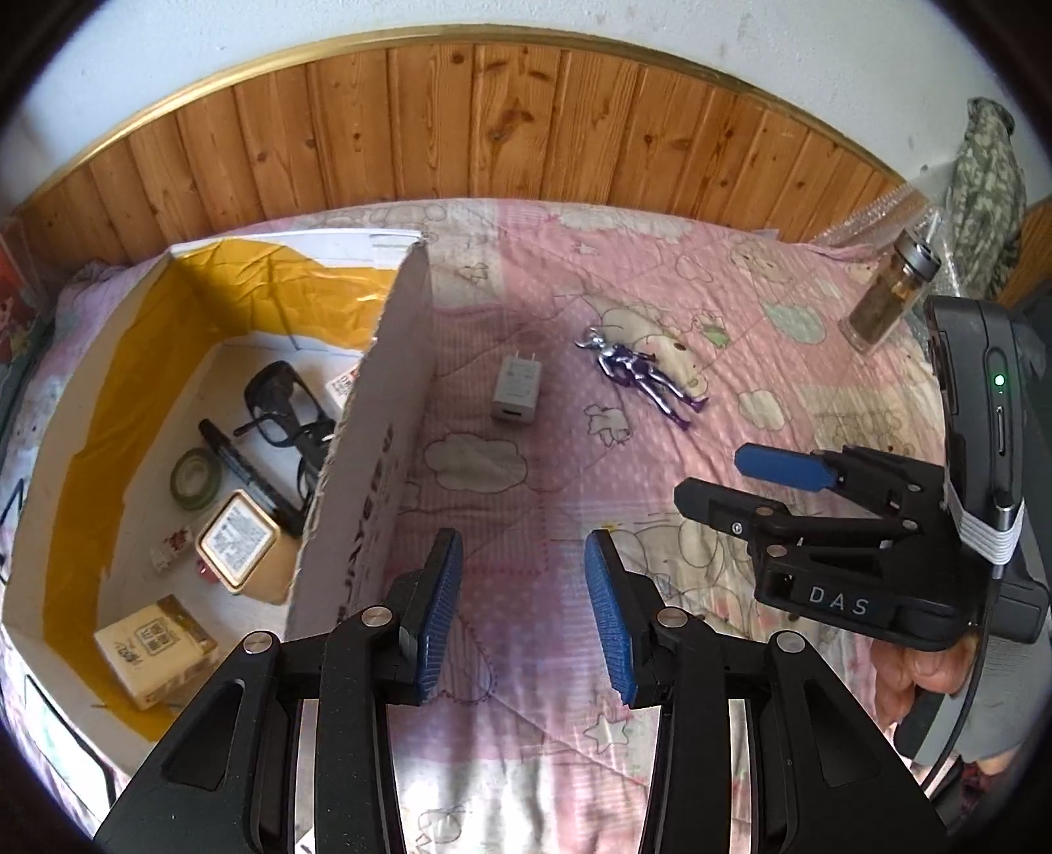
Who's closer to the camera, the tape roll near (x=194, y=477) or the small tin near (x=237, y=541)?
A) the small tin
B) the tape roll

A

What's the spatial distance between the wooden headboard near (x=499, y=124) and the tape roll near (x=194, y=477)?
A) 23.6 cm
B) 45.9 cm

B

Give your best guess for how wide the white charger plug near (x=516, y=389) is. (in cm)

3.0 cm

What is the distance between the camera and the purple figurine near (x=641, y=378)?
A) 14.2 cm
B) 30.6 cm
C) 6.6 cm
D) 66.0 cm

B

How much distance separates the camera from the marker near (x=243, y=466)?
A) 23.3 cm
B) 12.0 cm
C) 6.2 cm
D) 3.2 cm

A

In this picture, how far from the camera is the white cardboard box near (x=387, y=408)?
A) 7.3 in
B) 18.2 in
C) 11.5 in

A

